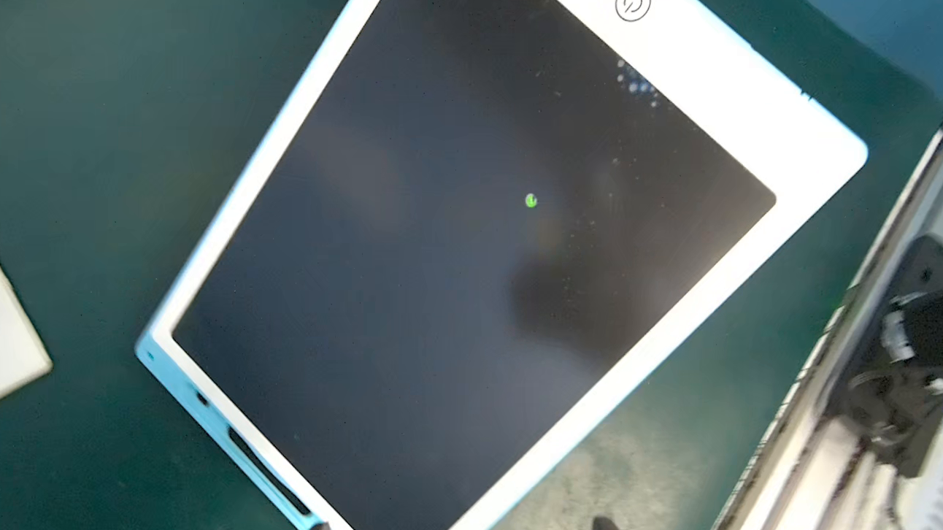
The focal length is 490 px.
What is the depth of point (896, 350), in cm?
35.4
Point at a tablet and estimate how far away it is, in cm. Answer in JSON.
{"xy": [534, 163], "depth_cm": 19.1}
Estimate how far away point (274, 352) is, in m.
0.239
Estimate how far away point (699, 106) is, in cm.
17.1
